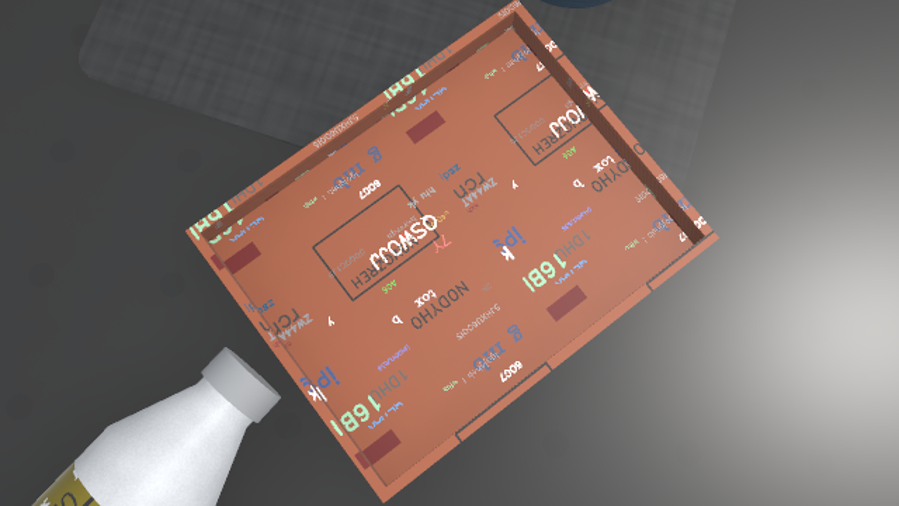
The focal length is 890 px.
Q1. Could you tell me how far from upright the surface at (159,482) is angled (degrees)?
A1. 64

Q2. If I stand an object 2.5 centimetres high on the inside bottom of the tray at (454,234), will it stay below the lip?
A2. No.

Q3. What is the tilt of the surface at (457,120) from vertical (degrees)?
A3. 90

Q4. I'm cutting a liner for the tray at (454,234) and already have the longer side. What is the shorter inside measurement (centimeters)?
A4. 12.8

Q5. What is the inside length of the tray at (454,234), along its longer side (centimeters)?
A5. 16.7

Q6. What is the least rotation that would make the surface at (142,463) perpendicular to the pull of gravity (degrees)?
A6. 22

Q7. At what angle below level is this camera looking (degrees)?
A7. 78

